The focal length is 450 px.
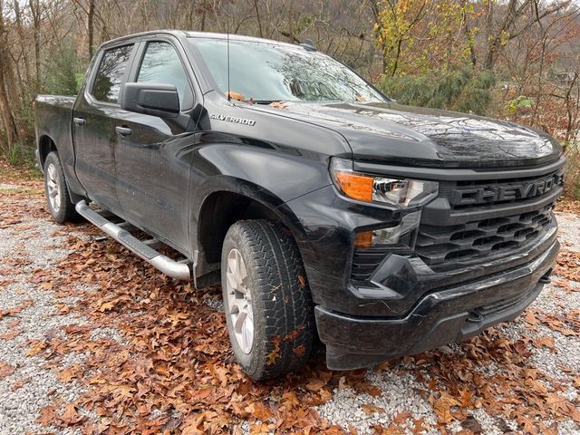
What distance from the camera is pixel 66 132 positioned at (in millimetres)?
4605

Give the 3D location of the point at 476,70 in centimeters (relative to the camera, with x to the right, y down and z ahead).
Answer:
(355, -281, 852)

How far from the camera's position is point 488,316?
7.14ft

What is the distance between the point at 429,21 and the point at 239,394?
1006 centimetres

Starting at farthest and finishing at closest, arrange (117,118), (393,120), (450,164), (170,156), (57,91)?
(57,91) > (117,118) > (170,156) > (393,120) > (450,164)

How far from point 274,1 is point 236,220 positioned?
32.4 feet

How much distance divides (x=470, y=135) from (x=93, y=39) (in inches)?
449

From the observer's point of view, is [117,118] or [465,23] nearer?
[117,118]

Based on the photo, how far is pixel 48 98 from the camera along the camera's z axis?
16.8 ft

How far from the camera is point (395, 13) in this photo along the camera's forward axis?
10.1 metres

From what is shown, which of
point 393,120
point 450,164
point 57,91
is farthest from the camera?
point 57,91

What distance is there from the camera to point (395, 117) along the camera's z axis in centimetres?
239

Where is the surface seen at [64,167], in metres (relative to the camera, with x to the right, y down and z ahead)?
(-2.42, -0.54, 4.80)

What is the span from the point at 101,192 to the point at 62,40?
30.0ft

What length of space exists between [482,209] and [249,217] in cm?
130

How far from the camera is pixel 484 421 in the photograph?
223 centimetres

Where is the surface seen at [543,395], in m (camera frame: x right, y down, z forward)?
(1.37, 0.97, 2.43)

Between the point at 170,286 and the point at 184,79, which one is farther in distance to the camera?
the point at 170,286

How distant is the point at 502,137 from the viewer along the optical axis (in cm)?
226

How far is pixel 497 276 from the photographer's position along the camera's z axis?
211 cm

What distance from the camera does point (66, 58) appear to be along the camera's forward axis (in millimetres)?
9648

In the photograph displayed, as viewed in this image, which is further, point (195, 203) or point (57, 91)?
point (57, 91)

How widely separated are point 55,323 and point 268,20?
983cm
